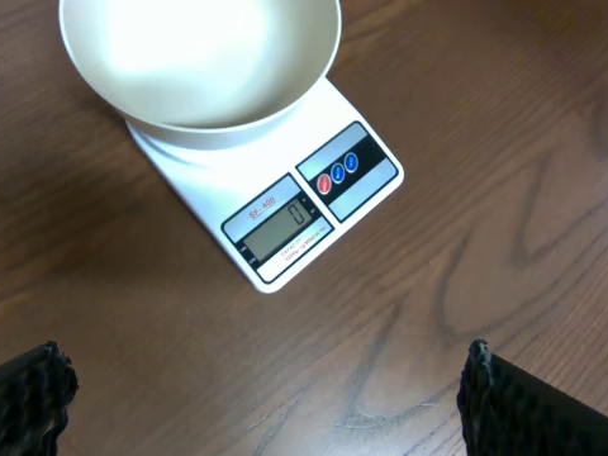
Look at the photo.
Range to the point at (466,332)? Roughly is fine. -> It's 326 mm away.
From this vantage point, how far off is the point at (517,430)? Roughly is fine. -> Somewhere near 83 mm.
Report the depth value at the point at (560,143). Roughly is fine. -> Looks like 389 mm.
Tell me how far into the scene the point at (587,112) sits, measured from the camera. Roughly is fine. -> Maybe 404 mm.
Where along the depth axis is the point at (598,365), counting from the camera? Roughly is fine. -> Depth: 339 mm.
Give an estimate of the distance between the point at (538,148) and the point at (560,143). Roughly is fine. -> Best guess: 23 mm.
Looking at this photo, what's the depth of the point at (512,75)? Roughly is fine. -> 401 mm, roughly.
